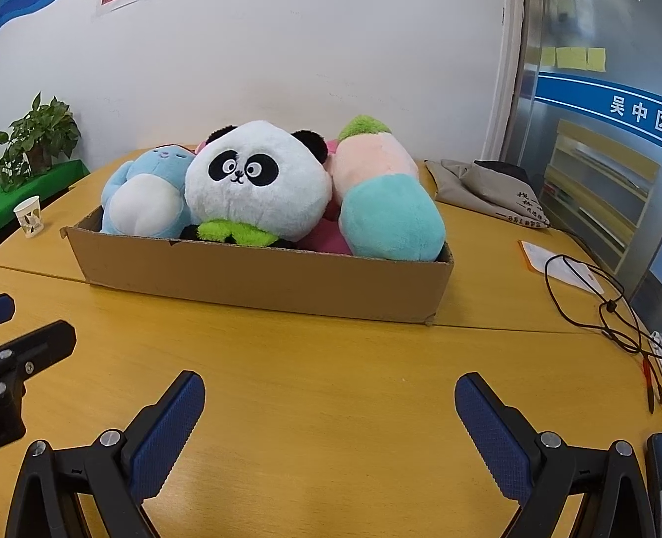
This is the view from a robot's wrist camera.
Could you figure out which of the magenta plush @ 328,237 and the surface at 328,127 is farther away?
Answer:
surface at 328,127
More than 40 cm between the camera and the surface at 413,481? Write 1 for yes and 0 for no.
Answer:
0
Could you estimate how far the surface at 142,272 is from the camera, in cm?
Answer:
28.1
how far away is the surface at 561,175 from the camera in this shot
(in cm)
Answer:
65.2
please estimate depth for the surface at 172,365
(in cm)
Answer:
23.9
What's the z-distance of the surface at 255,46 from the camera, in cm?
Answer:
74.5
